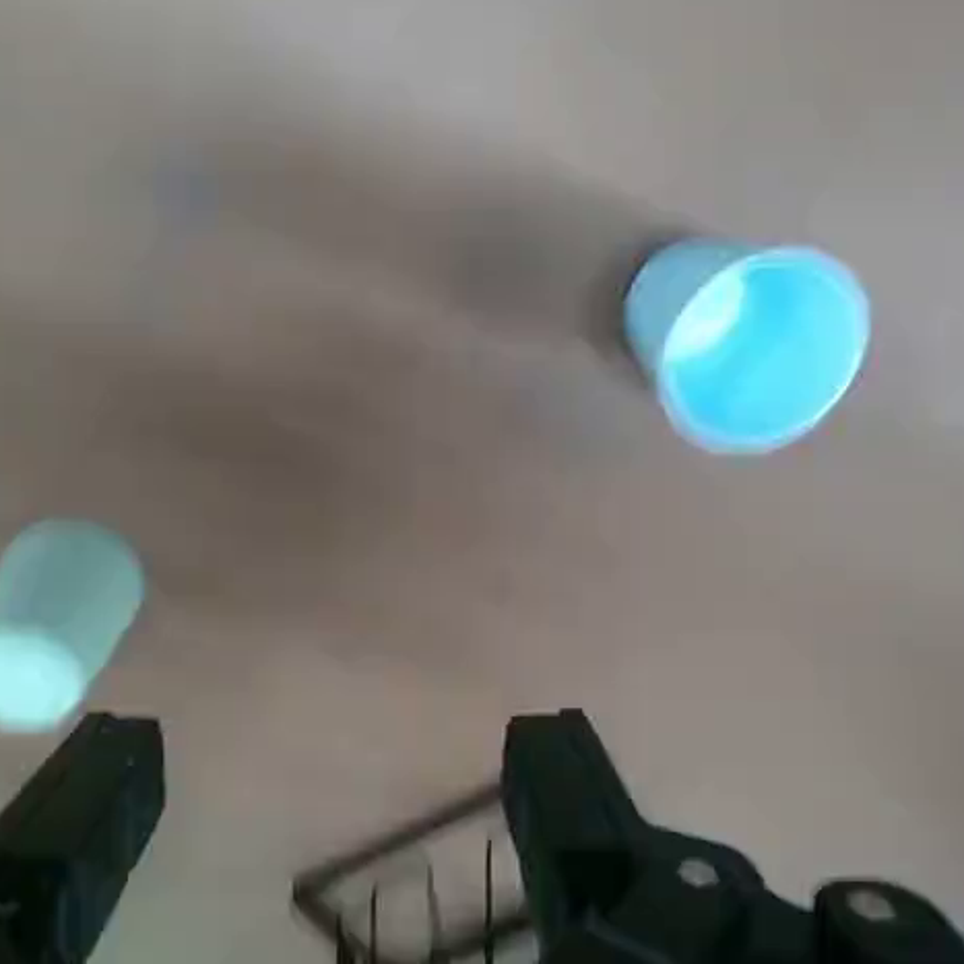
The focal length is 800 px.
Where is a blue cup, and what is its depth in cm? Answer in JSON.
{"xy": [748, 335], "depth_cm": 36.0}
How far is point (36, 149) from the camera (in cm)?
33.4
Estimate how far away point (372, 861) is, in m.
0.53
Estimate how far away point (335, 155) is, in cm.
34.1
